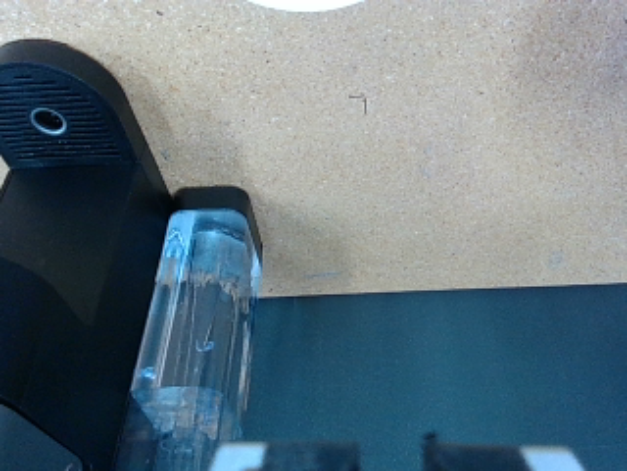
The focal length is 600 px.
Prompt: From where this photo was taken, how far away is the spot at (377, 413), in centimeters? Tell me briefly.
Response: The spot at (377, 413) lies at roughly 66.8 centimeters from the camera.

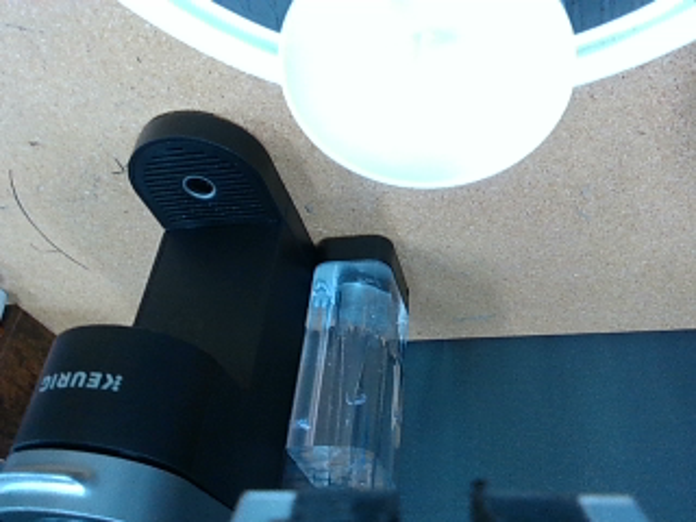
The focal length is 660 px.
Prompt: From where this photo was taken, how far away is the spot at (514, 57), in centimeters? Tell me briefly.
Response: The spot at (514, 57) lies at roughly 16.8 centimeters from the camera.

